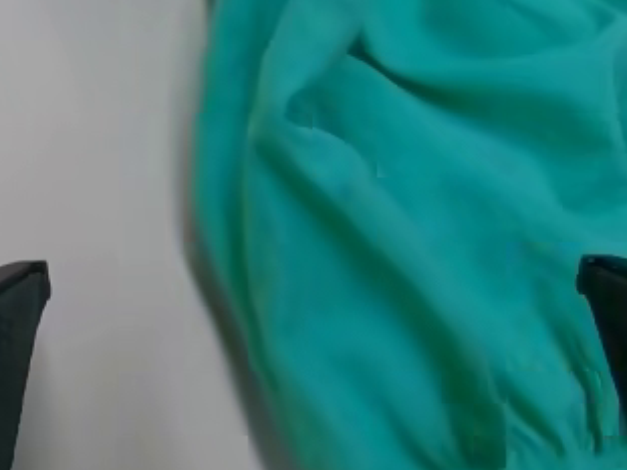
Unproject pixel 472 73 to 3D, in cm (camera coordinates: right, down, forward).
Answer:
(3.4, -3.5, 17.3)

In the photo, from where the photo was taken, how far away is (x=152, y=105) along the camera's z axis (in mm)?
140

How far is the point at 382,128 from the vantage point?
0.16 metres

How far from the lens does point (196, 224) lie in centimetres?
13.7

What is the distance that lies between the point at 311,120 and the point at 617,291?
0.07m

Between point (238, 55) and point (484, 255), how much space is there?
6.3cm

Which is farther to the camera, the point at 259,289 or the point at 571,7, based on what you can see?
the point at 571,7

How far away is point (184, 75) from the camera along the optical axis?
14.4 centimetres

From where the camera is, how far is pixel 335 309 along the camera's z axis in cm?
13.7

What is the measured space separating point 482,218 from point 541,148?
0.03m

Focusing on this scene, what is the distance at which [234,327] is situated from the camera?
13.6 centimetres

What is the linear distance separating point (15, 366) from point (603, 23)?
0.531ft

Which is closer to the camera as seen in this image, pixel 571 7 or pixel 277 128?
pixel 277 128

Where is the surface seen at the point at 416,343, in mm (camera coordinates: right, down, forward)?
(18, 19, 141)

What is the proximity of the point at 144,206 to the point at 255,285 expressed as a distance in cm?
2.3

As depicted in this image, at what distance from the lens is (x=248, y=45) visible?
0.472 ft

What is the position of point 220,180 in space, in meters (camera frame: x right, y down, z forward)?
(-0.016, -0.010, 0.137)

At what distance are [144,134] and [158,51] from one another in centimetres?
1.7

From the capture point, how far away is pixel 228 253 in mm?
136

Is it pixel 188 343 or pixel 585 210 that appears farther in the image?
pixel 585 210

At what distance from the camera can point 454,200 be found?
162 millimetres
